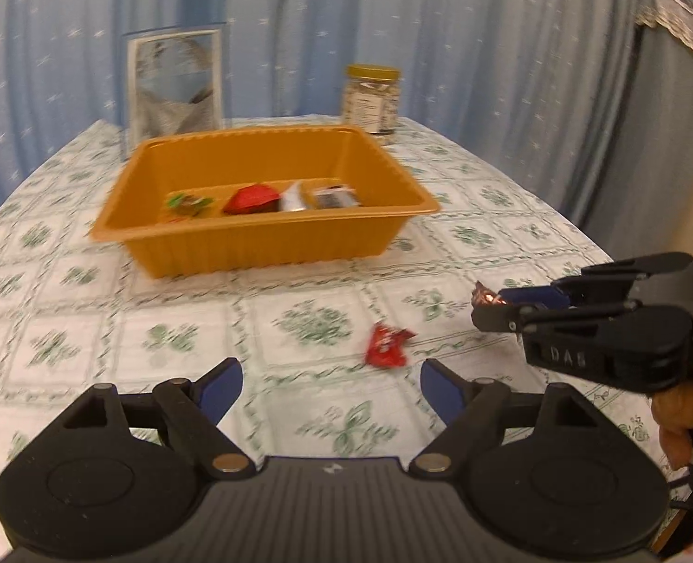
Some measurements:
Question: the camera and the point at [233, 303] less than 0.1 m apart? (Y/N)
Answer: N.

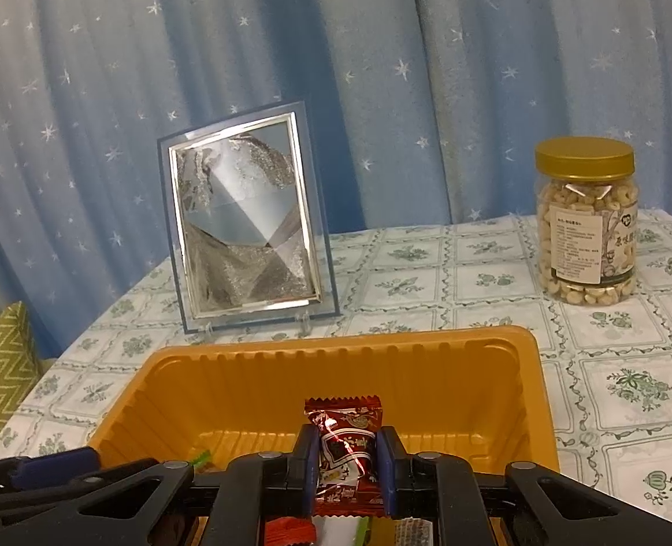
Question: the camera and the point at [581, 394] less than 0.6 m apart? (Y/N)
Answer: Y.

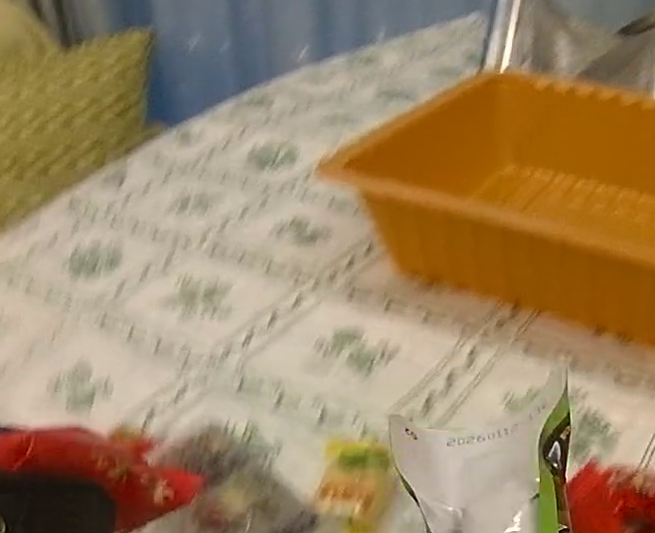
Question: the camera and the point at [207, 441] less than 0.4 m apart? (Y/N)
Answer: Y.

